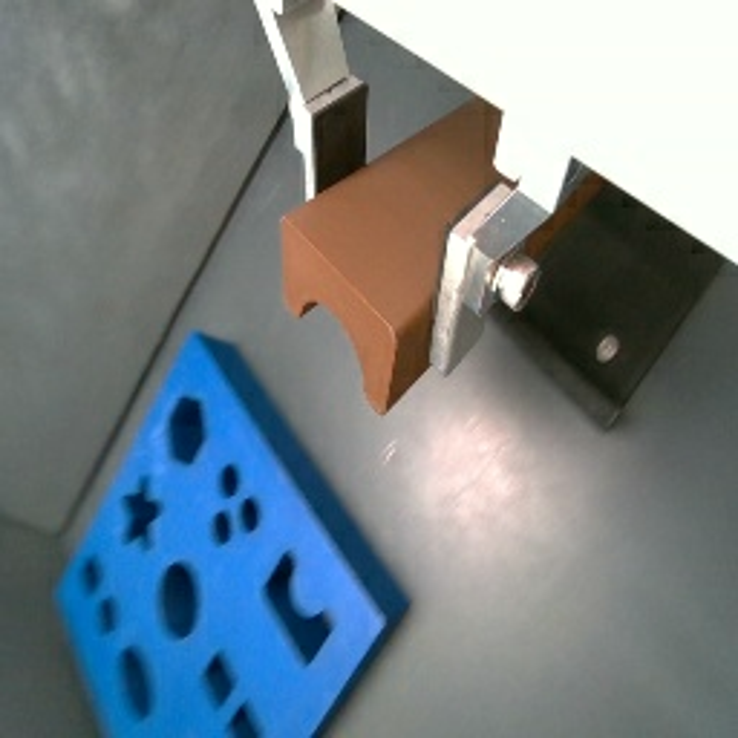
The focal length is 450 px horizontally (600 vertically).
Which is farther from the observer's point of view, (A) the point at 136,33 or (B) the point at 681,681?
(A) the point at 136,33

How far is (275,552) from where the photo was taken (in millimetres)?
310

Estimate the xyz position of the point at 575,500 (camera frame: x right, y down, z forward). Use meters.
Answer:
(0.133, 0.060, 0.279)

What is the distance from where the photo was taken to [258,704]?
30.3 cm

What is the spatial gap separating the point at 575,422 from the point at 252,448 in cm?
21.9

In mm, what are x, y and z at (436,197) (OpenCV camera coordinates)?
(25, -43, 149)

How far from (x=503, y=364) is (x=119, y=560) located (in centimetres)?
32.9

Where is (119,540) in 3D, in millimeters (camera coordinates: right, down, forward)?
(-202, 106, 376)

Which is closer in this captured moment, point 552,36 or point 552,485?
point 552,36

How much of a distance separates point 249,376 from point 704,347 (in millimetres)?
320

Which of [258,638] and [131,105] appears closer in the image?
[258,638]

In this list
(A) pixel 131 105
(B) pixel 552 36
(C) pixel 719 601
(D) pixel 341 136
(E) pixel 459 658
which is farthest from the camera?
(A) pixel 131 105

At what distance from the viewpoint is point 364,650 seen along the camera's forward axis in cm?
27.5

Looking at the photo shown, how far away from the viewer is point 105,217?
400mm

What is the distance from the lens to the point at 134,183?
0.396 metres

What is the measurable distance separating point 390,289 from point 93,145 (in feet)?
1.216

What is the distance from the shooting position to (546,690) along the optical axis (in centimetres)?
27.4

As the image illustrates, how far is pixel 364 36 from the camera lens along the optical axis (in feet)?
1.261

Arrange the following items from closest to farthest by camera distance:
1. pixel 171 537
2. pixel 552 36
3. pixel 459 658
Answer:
pixel 552 36 → pixel 459 658 → pixel 171 537

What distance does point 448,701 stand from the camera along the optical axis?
0.298 meters

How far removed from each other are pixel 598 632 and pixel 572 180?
245 millimetres

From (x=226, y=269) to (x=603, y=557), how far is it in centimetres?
35.0

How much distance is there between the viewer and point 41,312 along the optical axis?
0.412 metres
